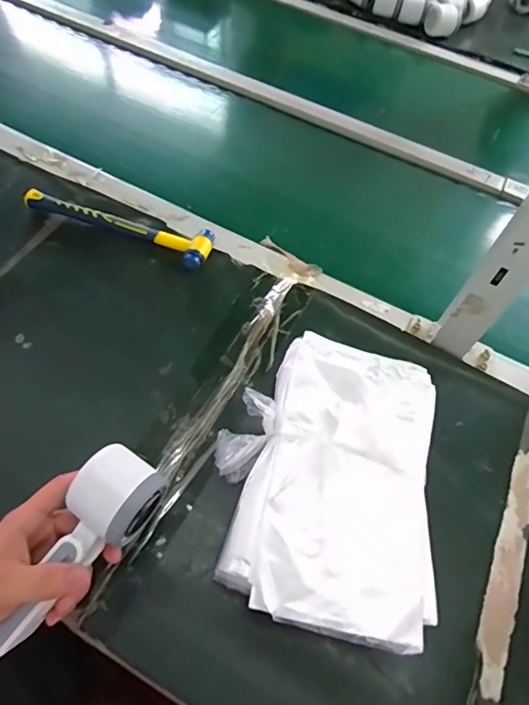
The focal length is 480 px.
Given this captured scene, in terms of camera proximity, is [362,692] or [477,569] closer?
[362,692]

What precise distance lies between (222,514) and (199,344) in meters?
0.182

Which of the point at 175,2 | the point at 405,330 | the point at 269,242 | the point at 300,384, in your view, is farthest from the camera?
the point at 175,2

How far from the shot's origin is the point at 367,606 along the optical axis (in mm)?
385

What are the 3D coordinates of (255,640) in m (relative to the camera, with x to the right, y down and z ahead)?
(-0.008, 0.233, 0.416)

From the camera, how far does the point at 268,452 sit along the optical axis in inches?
17.51

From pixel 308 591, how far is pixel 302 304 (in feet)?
0.994

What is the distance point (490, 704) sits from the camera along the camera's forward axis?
412mm

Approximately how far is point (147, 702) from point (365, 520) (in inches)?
28.10

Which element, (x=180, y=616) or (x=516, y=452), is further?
(x=516, y=452)

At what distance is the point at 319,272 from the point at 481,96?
1.518m

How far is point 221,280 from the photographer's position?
58.8 cm

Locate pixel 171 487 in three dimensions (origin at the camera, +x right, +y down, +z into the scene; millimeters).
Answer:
(-86, 123, 463)

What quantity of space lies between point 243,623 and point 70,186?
0.562 meters

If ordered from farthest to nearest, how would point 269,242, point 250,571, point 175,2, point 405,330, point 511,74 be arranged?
point 175,2, point 511,74, point 269,242, point 405,330, point 250,571

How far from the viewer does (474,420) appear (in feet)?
1.747

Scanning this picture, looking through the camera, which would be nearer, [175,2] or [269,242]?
[269,242]

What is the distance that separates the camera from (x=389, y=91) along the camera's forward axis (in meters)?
1.726

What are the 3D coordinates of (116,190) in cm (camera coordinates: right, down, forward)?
(-20.5, -22.6, 65.5)

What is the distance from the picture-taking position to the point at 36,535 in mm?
388

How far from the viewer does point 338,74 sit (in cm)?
165.6

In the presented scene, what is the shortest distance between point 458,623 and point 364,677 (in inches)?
3.76

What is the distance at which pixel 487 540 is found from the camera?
474 millimetres
